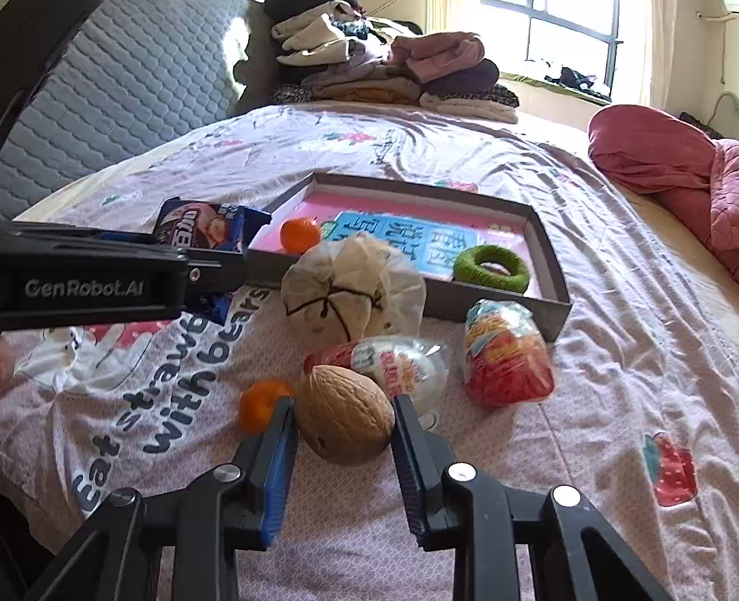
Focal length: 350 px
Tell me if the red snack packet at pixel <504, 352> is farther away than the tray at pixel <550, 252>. no
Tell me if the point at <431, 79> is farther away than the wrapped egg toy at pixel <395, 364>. yes
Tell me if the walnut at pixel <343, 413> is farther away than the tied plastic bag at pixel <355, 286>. no
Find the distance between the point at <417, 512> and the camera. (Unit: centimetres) Estimated at 6.7 centimetres.
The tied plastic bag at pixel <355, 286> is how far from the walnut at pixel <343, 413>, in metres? I get 0.129 metres.
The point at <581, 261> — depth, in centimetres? Looks like 37.2 centimetres.
